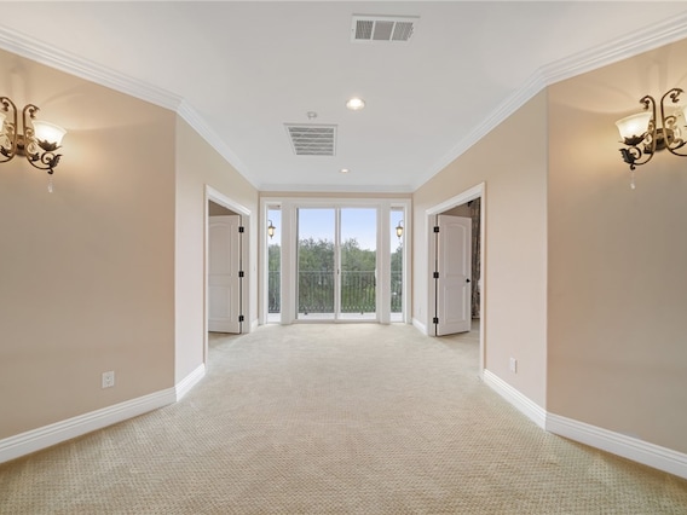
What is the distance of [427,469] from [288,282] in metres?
4.17

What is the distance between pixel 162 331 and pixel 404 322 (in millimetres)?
4259

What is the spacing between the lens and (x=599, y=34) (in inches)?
72.8

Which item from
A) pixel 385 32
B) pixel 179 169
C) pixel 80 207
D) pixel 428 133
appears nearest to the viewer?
pixel 385 32

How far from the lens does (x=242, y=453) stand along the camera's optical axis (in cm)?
200

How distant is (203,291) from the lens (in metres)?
3.22

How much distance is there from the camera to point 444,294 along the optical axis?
491 centimetres

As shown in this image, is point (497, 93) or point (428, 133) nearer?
point (497, 93)

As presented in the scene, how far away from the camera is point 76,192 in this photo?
218 cm

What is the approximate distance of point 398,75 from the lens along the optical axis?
88.9 inches

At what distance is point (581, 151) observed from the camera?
6.87ft

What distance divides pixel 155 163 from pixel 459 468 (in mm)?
3219

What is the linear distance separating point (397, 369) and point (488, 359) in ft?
3.27

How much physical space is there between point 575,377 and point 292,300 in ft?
14.5

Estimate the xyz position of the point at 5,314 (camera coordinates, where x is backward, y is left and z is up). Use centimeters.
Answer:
(-191, 215, -37)

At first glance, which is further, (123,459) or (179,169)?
(179,169)

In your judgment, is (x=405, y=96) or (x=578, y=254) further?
(x=405, y=96)

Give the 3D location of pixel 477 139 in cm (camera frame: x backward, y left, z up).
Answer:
(-322, -145, 128)

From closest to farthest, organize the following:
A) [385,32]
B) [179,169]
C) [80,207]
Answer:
[385,32] → [80,207] → [179,169]

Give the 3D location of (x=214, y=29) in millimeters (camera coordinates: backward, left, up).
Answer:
(-1836, 791, 1401)

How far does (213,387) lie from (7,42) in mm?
2976

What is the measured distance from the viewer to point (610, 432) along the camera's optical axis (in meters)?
2.00

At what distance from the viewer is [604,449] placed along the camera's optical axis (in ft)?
6.62
